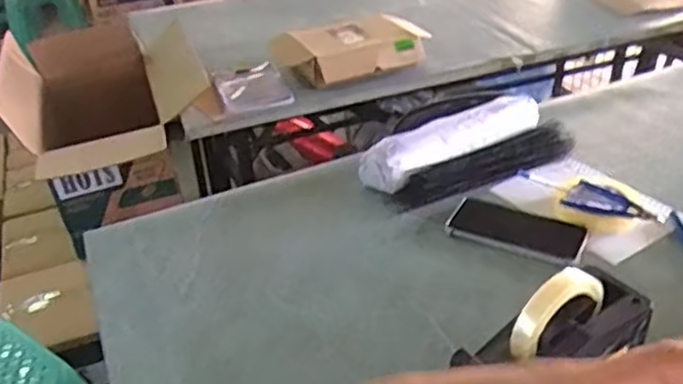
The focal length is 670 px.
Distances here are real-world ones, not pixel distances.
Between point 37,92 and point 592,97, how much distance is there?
1.48 m

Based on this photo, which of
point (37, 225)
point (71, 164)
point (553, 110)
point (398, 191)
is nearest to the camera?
point (398, 191)

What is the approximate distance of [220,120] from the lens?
1544 millimetres

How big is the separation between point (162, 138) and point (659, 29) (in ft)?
5.21

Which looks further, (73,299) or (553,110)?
(73,299)

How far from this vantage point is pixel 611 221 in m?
0.87

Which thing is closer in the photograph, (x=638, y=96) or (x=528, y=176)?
(x=528, y=176)

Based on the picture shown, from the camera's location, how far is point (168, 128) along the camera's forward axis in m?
1.52

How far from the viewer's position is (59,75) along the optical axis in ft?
6.17

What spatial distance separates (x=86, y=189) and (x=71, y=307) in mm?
274

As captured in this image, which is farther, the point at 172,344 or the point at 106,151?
the point at 106,151

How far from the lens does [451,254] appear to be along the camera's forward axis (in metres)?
0.85

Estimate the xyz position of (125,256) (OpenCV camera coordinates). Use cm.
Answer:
(-30.1, 9.0, 92.9)

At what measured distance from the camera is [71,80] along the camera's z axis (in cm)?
185.3

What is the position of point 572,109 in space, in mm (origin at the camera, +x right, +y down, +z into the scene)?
(397, -142, 1150)

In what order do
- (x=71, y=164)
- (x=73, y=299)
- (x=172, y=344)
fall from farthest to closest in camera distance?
(x=73, y=299)
(x=71, y=164)
(x=172, y=344)

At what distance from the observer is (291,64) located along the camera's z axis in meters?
1.71

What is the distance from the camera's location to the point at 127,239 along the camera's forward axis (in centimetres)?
95.6

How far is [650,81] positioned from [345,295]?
2.729 ft

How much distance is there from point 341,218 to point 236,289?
0.689 ft

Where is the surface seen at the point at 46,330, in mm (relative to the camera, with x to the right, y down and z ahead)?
(-672, 316, 1525)

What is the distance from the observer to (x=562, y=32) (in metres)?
2.41

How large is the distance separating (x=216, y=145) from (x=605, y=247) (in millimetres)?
1023
